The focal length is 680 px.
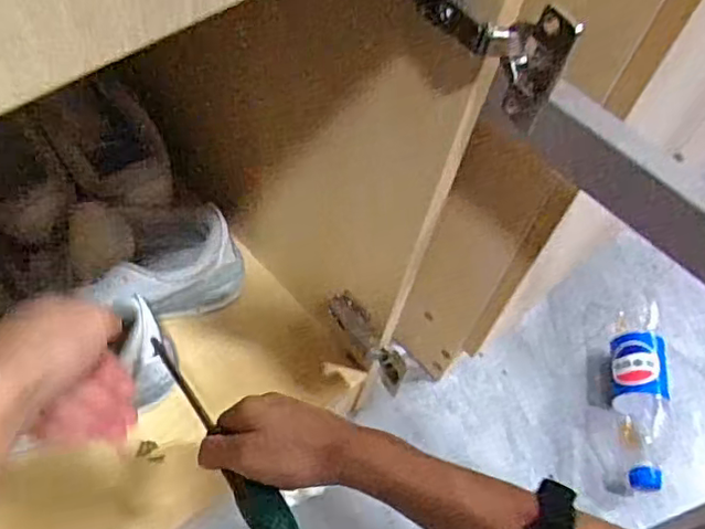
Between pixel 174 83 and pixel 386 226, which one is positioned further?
pixel 174 83

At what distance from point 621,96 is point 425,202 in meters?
0.131

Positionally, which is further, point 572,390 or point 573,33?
point 572,390

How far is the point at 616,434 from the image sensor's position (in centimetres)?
76.2

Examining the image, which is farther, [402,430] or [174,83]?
[402,430]

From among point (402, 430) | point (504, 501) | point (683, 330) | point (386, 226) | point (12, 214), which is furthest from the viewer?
point (683, 330)

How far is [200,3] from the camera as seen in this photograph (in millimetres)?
175

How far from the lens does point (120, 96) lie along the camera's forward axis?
0.633 meters

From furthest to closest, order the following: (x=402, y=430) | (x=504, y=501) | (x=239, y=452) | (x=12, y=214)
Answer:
(x=402, y=430)
(x=12, y=214)
(x=239, y=452)
(x=504, y=501)

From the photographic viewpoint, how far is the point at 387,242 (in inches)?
20.75

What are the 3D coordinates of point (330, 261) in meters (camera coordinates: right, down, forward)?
(-0.021, -0.003, 0.613)

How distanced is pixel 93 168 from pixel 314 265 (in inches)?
9.00

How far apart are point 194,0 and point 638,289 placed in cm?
76.9

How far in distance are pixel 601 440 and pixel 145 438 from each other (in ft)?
1.598

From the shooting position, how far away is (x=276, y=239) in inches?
26.33

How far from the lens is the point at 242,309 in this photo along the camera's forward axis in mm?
679

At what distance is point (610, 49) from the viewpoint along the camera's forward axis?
1.363 ft

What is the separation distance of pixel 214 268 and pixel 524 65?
1.172 ft

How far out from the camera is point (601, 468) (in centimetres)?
74.7

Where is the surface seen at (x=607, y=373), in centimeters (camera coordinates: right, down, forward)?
(28.8, 12.5, 79.5)

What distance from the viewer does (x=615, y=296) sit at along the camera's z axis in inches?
33.68

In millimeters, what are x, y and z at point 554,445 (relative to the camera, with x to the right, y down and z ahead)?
(218, 198, 753)

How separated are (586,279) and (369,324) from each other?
1.298ft
